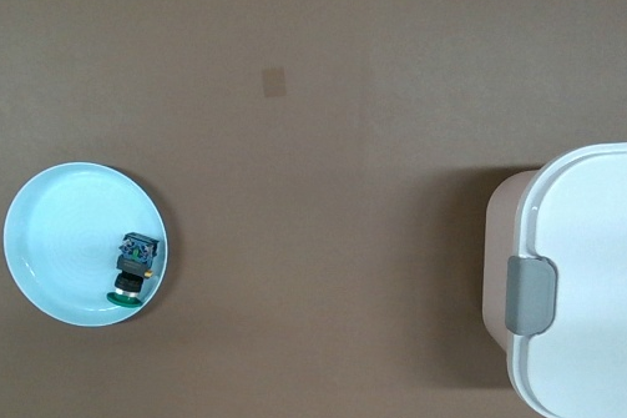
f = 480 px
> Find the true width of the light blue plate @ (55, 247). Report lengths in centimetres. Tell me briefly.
18.4 cm or so.
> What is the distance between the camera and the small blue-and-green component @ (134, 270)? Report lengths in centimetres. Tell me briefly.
About 52.6 cm from the camera.
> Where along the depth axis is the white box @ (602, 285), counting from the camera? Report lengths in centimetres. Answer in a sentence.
It's about 38.8 cm away.
